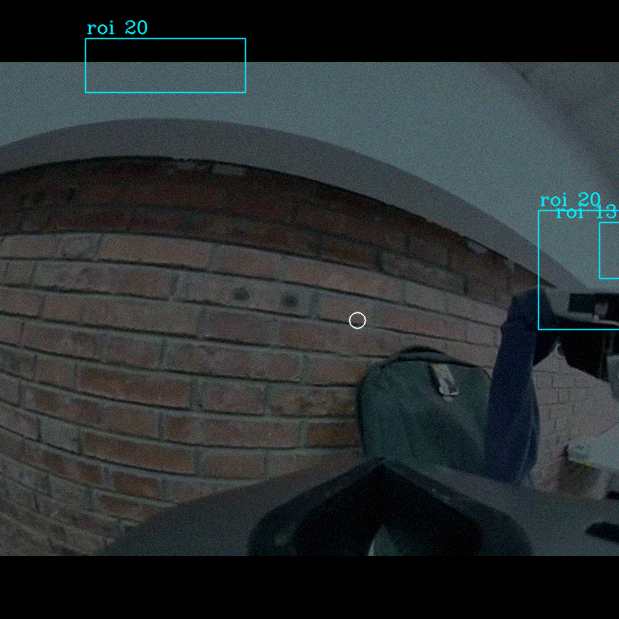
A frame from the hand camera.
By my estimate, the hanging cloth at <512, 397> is 175 mm from the camera.
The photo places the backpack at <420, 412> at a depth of 291 mm.
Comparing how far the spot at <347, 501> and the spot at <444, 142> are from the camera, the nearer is the spot at <347, 501>.
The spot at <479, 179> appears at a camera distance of 381 mm.
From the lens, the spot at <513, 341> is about 190 mm away.
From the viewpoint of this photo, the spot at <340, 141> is 335 mm away.
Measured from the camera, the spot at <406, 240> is 481 mm away.
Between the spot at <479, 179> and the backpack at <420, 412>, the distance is 491 mm.
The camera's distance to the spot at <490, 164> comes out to 403 mm.
